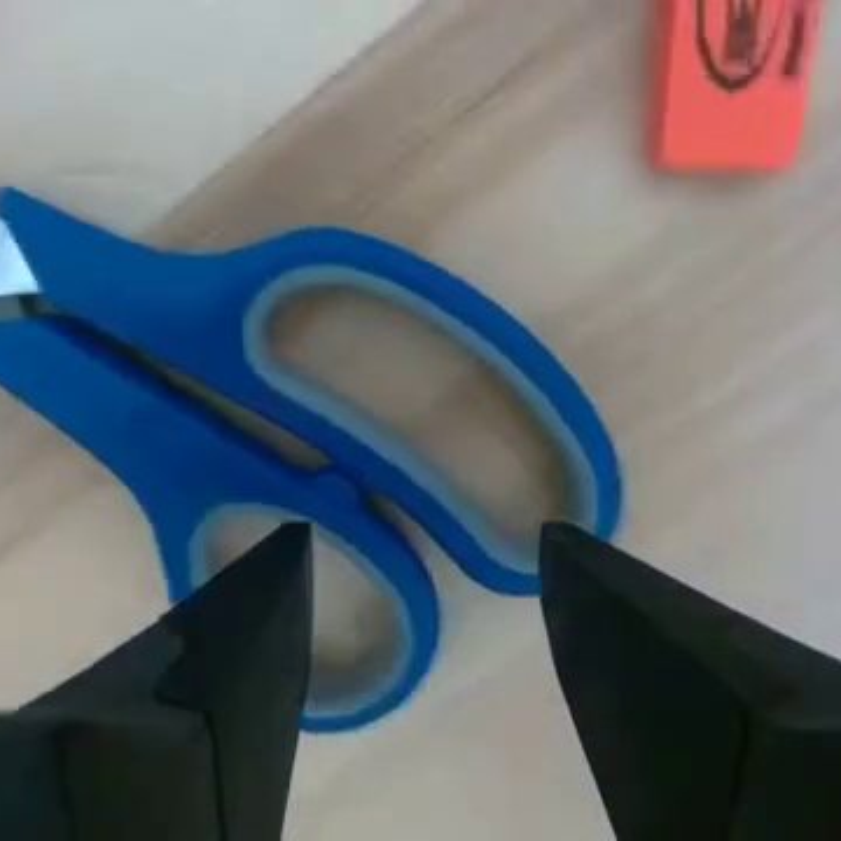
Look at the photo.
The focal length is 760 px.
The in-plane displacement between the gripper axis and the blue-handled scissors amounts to 0.036 meters left and 0.036 meters up.
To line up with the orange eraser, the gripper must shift right.
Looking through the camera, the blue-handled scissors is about 0.104 meters away.
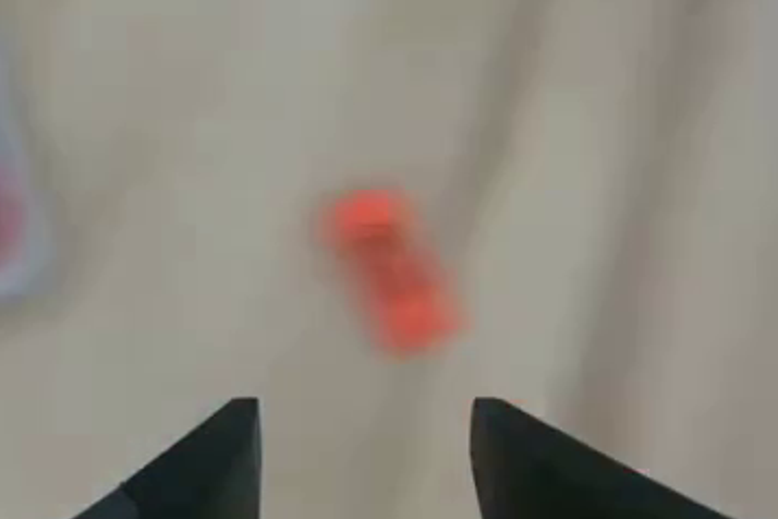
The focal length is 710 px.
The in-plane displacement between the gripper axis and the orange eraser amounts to 0.009 meters right and 0.007 meters up.
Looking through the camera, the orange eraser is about 0.213 meters away.
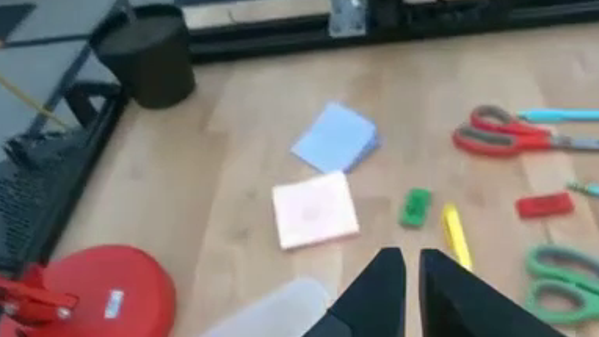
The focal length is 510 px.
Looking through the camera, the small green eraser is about 0.503 meters away.
